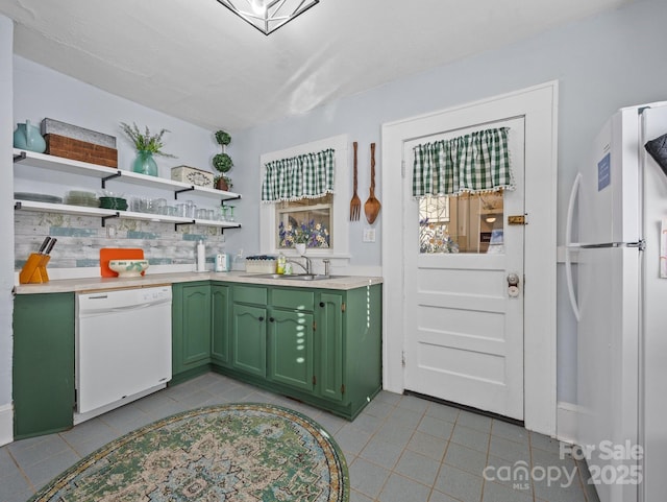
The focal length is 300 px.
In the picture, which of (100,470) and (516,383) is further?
(516,383)

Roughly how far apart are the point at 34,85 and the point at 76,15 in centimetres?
87

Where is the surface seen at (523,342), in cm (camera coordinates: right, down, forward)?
(127, 61, 199)

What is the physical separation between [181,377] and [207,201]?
6.21ft

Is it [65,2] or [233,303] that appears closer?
[65,2]

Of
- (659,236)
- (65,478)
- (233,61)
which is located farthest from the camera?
(233,61)

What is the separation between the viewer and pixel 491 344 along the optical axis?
2.10 m

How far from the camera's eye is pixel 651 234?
1057mm

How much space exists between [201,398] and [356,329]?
1.37 m

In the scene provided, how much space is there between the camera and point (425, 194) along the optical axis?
7.52 ft

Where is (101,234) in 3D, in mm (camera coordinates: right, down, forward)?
(-2030, -146, 2605)

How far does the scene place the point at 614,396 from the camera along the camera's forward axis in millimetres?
1125

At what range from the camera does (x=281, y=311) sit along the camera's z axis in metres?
2.35

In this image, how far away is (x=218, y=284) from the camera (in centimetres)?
279

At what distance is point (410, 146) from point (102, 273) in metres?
2.85

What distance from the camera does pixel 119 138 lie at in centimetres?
274

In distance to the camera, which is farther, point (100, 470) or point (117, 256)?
point (117, 256)

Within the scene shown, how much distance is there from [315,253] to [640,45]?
8.45 feet

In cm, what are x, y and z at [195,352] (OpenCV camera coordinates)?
(-126, 92, 271)

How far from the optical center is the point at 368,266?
2.61 m

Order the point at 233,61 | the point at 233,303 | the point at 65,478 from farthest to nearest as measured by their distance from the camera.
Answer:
1. the point at 233,303
2. the point at 233,61
3. the point at 65,478

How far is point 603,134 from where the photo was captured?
4.10ft

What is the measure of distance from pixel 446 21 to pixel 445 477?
2.61 meters
